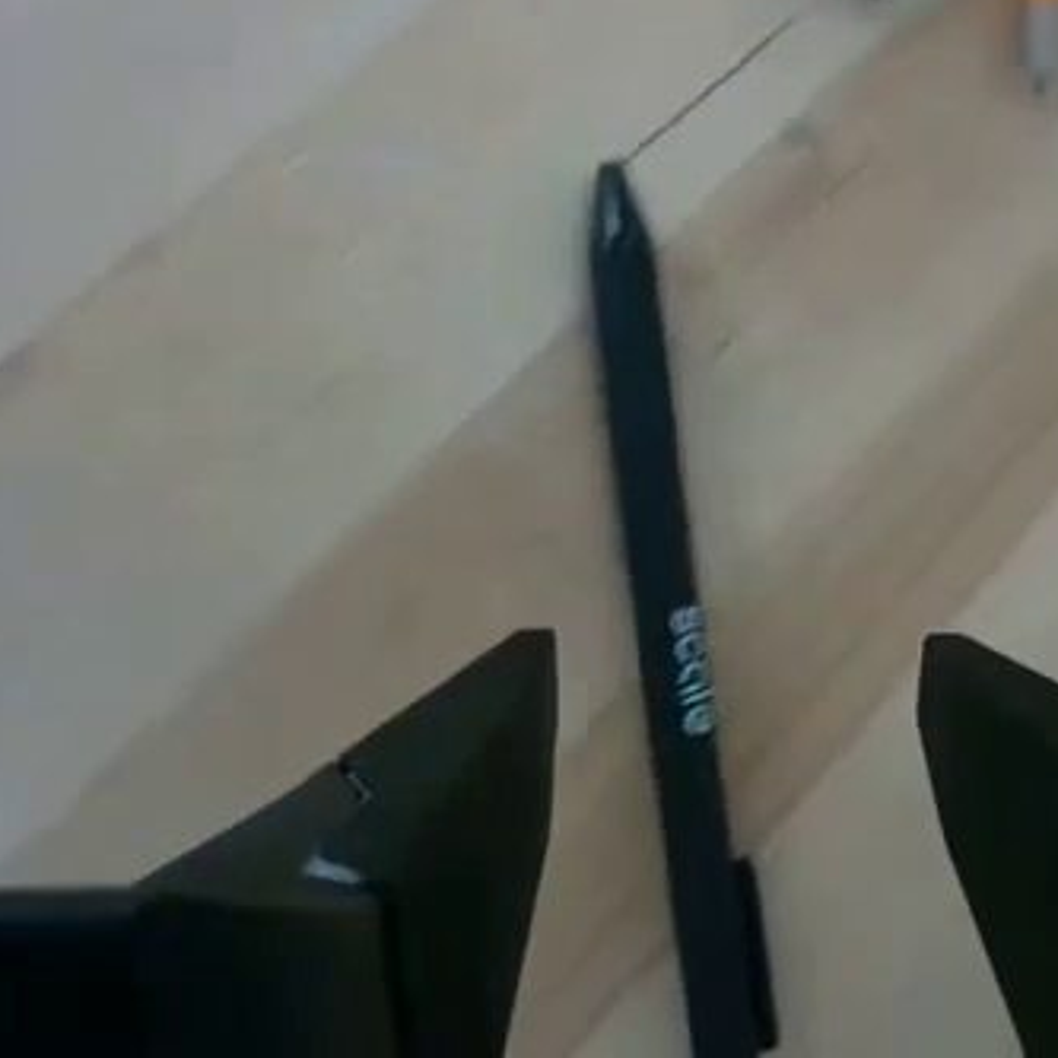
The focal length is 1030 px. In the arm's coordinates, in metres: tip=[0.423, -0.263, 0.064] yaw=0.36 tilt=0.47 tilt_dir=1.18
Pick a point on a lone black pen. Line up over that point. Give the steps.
Lone black pen: at (665, 614)
Spot straight below the gripper: (642, 635)
Gap right in the picture ≈ 0.003 m
Gap up in the picture ≈ 0.003 m
Picture right, in the arm's axes = (cos(yaw), sin(yaw)) = (cos(0.36), sin(0.36)) = (0.936, 0.352)
Picture up, in the arm's axes = (-sin(yaw), cos(yaw)) = (-0.352, 0.936)
Move = gap right * picture right + gap up * picture up = 0.003 * (0.936, 0.352) + 0.003 * (-0.352, 0.936) = (0.002, 0.004) m
Goal = tip + move = (0.423, -0.263) + (0.002, 0.004) = (0.425, -0.259) m
Distance to move = sqrt(0.002^2 + 0.004^2) = 0.004 m
Already lined up (within 0.02 m)? 0.004 < 0.02, so yes
